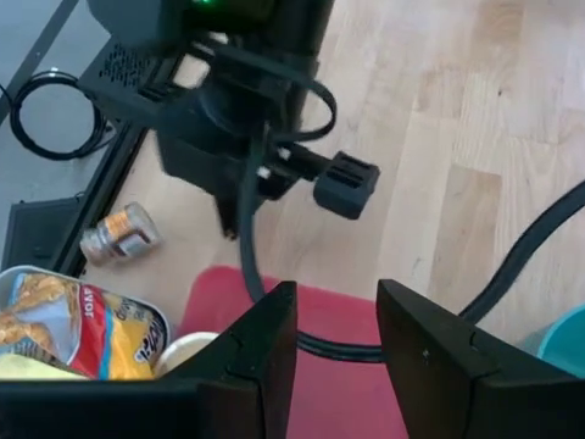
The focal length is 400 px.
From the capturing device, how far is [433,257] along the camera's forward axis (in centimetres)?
34.5

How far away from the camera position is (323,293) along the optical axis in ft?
1.118

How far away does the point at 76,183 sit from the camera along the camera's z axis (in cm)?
134.8

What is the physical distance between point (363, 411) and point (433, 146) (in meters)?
0.247

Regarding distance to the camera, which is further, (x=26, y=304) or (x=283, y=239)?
(x=283, y=239)

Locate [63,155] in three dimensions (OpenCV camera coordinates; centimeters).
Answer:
(-78.2, -21.9, 135.3)

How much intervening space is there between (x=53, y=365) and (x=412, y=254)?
27.5 centimetres

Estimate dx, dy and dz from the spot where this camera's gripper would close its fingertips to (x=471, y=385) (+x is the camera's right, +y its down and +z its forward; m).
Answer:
(0.015, 0.005, -0.052)

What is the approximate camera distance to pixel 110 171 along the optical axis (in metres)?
0.378

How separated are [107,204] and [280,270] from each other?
178mm

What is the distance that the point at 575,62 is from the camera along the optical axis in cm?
40.3

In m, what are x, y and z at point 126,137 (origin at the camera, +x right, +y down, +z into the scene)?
(-0.165, -0.081, 0.393)

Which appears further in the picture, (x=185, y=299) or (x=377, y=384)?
(x=185, y=299)

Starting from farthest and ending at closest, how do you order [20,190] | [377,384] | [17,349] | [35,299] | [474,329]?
[20,190] → [377,384] → [35,299] → [17,349] → [474,329]

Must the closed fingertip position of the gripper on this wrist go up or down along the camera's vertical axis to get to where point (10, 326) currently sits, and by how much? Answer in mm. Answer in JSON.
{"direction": "down", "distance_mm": 29}

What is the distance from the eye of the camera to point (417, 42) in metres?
0.426

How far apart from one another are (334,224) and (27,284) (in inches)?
9.34

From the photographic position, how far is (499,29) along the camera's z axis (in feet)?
1.392

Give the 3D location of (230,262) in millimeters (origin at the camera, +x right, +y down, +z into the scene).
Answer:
(-55, 39, 356)

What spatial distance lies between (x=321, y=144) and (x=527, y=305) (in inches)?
9.13

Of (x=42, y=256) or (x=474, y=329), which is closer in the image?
(x=474, y=329)

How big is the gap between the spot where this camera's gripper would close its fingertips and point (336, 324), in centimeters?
23.3

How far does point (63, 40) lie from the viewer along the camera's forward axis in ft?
5.427

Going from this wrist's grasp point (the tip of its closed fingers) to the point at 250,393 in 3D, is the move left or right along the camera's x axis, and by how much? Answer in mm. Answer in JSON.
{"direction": "left", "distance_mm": 17}

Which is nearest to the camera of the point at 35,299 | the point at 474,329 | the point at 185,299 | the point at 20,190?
the point at 474,329

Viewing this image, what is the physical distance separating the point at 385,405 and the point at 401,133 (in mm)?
248

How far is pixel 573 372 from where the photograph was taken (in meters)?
0.294
